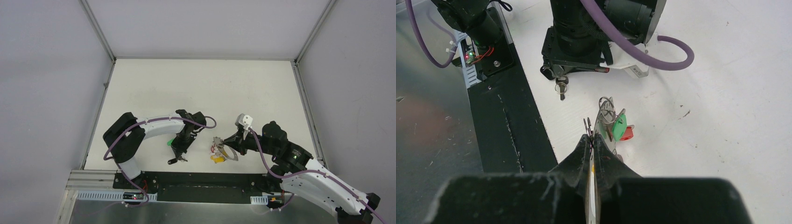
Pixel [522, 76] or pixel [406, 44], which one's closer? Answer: pixel [522, 76]
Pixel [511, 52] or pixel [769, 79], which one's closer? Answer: pixel [769, 79]
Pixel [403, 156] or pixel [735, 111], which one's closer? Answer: pixel [735, 111]
